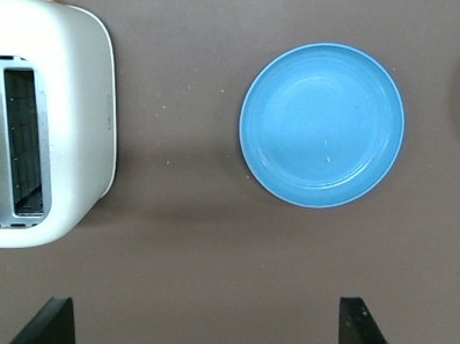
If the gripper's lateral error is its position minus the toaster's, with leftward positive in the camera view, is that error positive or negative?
negative

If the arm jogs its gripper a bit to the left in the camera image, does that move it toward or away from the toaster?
toward

